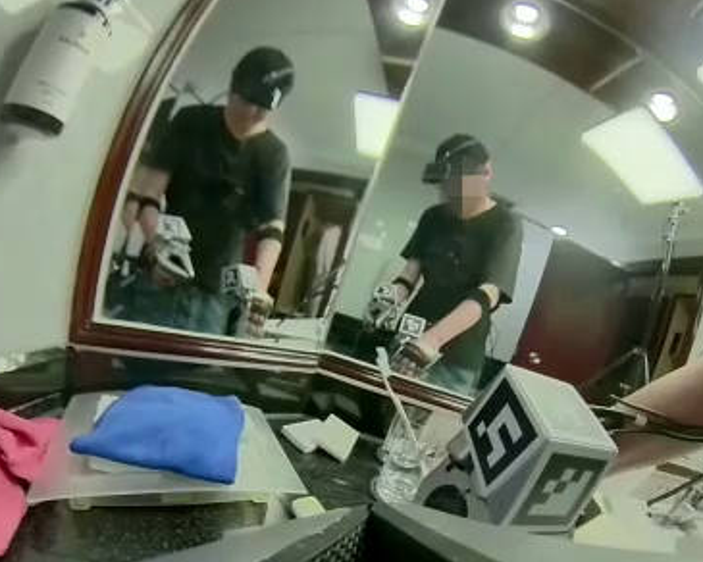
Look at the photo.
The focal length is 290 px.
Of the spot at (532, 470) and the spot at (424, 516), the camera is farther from the spot at (532, 470).
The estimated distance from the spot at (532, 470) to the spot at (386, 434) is 436mm.
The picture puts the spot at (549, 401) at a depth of 140mm.
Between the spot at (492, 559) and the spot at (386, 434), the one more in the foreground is the spot at (492, 559).
